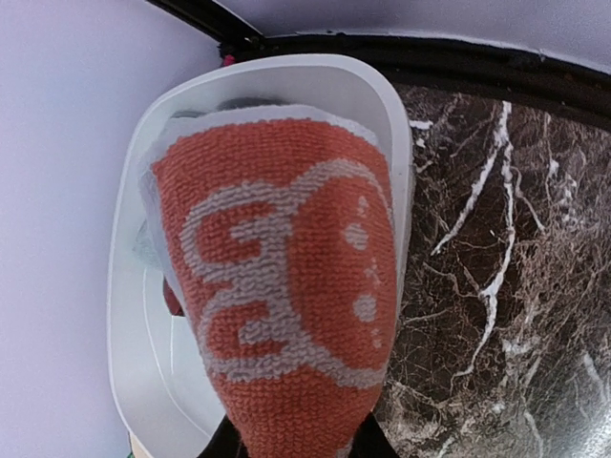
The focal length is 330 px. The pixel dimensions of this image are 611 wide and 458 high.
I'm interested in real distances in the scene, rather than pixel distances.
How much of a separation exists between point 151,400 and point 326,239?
34.2cm

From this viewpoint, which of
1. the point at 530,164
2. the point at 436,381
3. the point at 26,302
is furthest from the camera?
the point at 26,302

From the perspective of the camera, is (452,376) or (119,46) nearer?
(452,376)

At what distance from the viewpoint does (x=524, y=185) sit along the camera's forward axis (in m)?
0.171

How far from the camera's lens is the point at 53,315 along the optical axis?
11.76 inches

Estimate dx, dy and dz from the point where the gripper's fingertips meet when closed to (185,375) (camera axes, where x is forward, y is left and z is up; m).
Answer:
(0.228, 0.122, -0.108)

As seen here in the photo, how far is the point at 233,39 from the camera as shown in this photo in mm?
352

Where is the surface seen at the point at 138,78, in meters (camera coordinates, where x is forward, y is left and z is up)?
(0.304, 0.172, 0.165)

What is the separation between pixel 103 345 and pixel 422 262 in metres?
0.395

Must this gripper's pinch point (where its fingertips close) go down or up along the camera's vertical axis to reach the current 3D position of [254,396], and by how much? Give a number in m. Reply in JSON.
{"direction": "up", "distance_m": 0.020}

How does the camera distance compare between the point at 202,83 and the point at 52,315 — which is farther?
the point at 52,315

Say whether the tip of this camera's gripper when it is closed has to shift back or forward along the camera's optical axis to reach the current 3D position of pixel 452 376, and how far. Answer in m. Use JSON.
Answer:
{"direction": "forward", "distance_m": 0.093}

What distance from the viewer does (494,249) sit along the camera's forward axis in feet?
0.593

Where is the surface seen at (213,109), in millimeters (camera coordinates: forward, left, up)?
(261, 71, 103)

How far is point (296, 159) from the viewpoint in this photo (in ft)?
0.216

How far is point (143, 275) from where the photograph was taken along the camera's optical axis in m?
0.313

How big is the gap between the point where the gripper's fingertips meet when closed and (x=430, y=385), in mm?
147

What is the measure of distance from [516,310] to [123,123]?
0.391 metres

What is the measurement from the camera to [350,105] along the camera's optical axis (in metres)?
0.184

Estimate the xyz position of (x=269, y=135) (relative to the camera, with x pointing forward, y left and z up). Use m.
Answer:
(0.066, 0.006, 0.020)

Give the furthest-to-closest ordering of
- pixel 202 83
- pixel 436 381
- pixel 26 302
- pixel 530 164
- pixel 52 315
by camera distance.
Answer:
pixel 52 315 > pixel 26 302 > pixel 202 83 > pixel 436 381 > pixel 530 164

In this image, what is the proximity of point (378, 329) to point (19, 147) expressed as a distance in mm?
339

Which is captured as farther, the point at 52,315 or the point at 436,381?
the point at 52,315

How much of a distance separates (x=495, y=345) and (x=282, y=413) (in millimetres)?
180

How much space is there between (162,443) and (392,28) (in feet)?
1.535

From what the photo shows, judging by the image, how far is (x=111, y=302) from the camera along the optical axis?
0.290m

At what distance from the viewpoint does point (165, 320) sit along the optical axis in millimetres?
328
